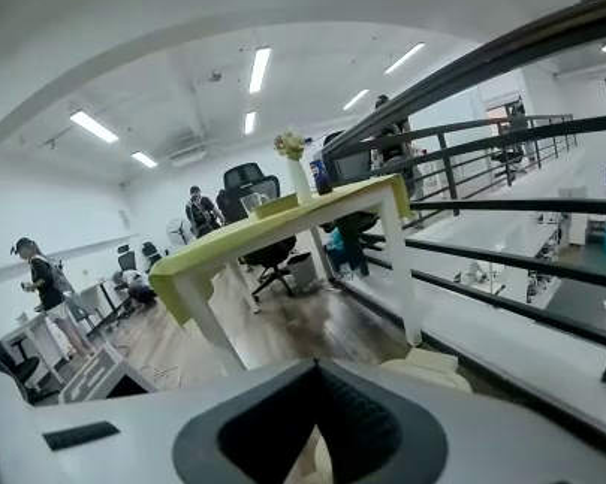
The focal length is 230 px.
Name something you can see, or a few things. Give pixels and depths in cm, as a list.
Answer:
- bin (439, 363): 34.6 cm

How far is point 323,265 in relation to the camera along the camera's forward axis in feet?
6.30

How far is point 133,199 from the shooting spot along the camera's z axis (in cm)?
546.8

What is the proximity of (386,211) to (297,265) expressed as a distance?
1228 mm

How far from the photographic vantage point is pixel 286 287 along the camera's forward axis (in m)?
1.90

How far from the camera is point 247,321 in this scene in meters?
1.72

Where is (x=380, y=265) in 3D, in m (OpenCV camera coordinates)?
(0.457, 0.135, 1.279)

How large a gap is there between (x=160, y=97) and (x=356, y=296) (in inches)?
180.88

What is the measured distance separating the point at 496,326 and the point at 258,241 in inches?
36.79

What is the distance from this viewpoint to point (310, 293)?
71.78 inches

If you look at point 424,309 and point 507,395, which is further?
point 424,309

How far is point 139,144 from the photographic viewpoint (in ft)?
14.33

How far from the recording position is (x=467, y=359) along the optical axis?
634mm

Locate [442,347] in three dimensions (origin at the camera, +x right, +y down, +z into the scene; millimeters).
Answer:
(558, 423, 765)

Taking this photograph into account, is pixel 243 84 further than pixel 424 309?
Yes

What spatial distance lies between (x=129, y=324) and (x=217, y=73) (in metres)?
3.88

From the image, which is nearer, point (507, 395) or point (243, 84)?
point (507, 395)

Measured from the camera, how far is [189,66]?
2.98 meters
